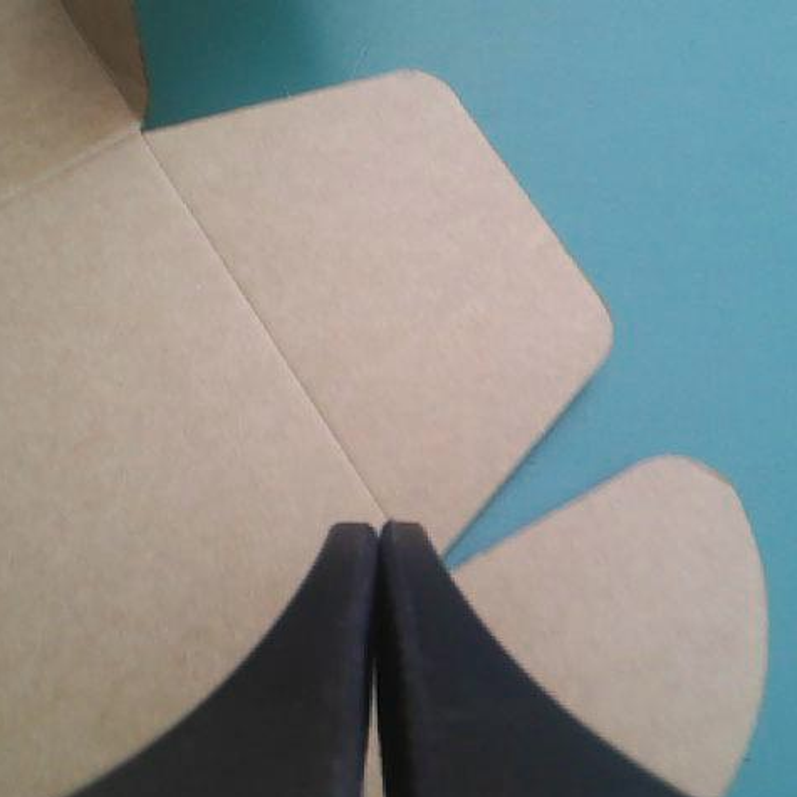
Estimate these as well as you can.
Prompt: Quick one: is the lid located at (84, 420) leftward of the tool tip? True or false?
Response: True

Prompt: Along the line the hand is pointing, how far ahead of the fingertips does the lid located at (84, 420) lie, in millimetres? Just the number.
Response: 137

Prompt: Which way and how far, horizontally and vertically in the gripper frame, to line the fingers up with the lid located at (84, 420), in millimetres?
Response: 92 left, 37 down

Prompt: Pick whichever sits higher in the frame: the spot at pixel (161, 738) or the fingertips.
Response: The fingertips

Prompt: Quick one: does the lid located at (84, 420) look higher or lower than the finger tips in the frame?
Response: Higher

